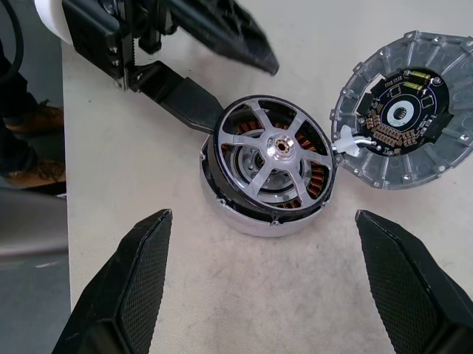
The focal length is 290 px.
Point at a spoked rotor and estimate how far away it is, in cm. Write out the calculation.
Position in the image: (275, 158)
Edge pixels: (210, 135), (328, 203)
Apparent span = √((328 - 210)² + (203 - 135)²) = 136 px
Physical span ≈ 8.3 cm
Distance = focal length · physical span / apparent span = 290 · 8.3 / 136 = 17.7 cm
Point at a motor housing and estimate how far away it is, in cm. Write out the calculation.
Position in the image: (251, 220)
Edge pixels: (233, 228), (303, 110)
Apparent span = √((303 - 233)² + (228 - 110)²) = 137 px
Physical span ≈ 8.8 cm
Distance = focal length · physical span / apparent span = 290 · 8.8 / 137 = 18.6 cm
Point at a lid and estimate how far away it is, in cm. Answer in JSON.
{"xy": [406, 122], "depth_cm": 16.2}
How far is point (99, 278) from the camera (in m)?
0.07
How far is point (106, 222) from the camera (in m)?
0.18
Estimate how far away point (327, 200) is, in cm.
18.0
